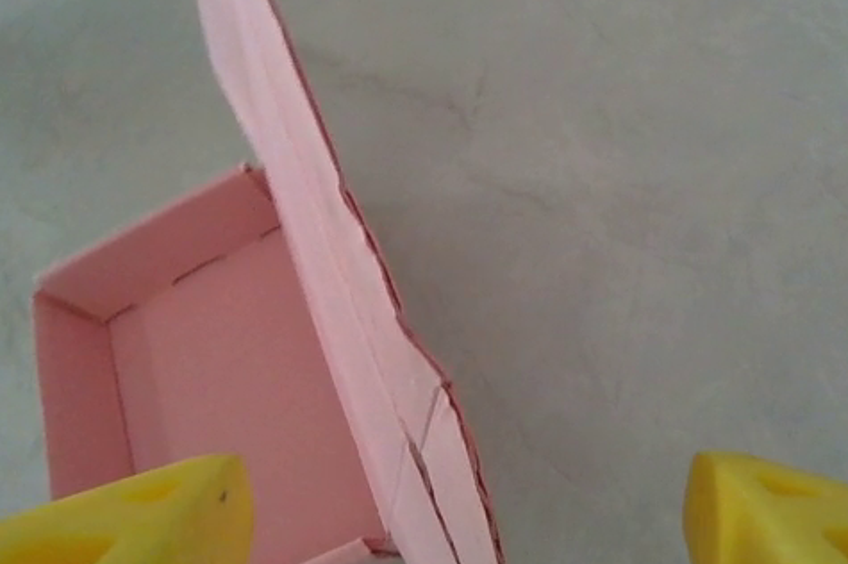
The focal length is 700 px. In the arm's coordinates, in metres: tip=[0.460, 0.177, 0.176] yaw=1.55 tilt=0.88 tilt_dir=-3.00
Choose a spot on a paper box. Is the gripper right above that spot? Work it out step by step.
Paper box: at (236, 323)
Going straight down, the gripper lands at: (556, 516)
Offset right in the image: about -0.131 m
Offset up in the image: about 0.078 m
Image right, in the arm's axes = (cos(yaw), sin(yaw)) = (cos(1.55), sin(1.55)) = (0.021, 1.000)
Image up, in the arm's axes = (-sin(yaw), cos(yaw)) = (-1.000, 0.021)
Move = offset right * image right + offset up * image up = -0.131 * (0.021, 1.000) + 0.078 * (-1.000, 0.021) = (-0.081, -0.129) m
Goal = tip + move = (0.460, 0.177) + (-0.081, -0.129) = (0.379, 0.048) m
Distance to move = sqrt((-0.081)^2 + (-0.129)^2) = 0.152 m
Lined up (within 0.02 m)? 0.152 >= 0.02, so no
